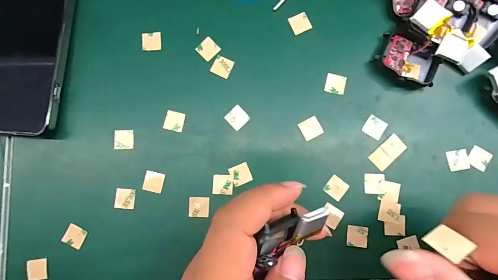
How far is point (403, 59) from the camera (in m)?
0.215
